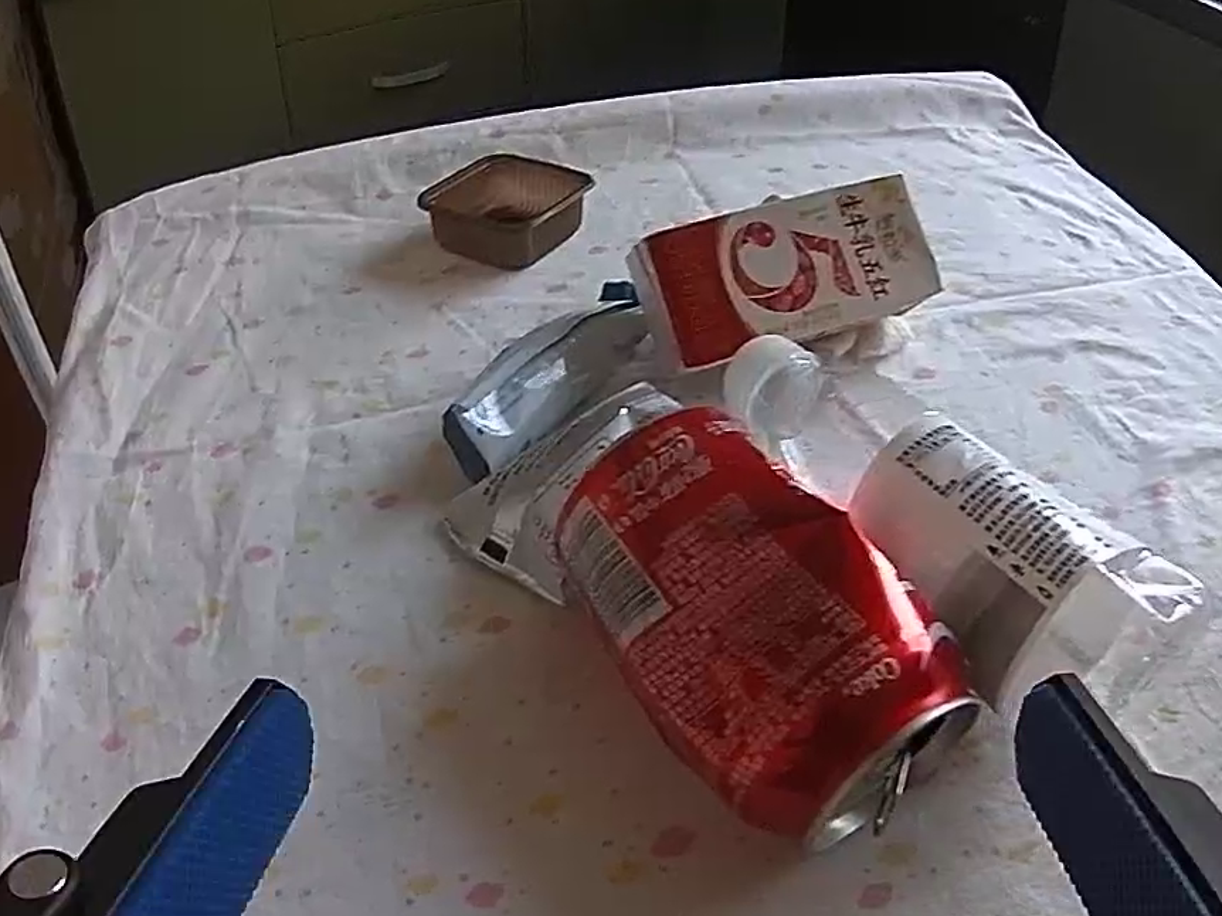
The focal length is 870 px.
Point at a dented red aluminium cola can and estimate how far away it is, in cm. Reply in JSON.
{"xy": [759, 628], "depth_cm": 19.9}
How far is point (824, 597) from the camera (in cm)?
19.6
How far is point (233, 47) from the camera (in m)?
1.265
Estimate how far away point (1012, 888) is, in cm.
19.4
